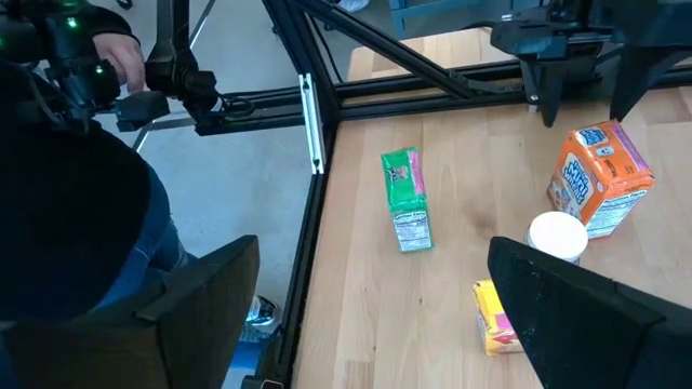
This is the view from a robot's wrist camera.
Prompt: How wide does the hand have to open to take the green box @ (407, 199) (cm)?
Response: 3.8 cm

